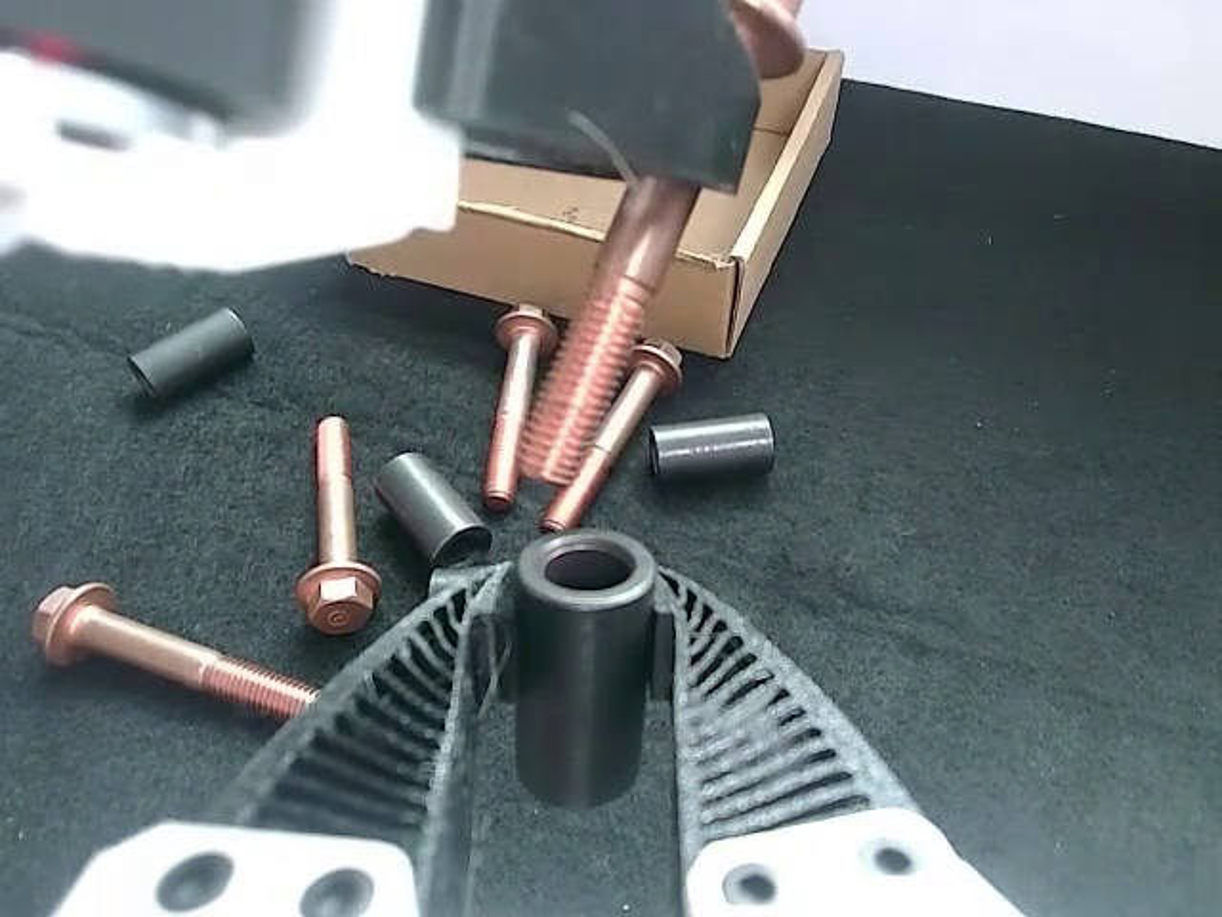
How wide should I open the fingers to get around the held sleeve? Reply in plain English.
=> 0.8 inches or so.
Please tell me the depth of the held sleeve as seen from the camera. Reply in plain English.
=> About 4.5 inches from the camera.
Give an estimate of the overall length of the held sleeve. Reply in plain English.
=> My estimate is 1.7 inches.
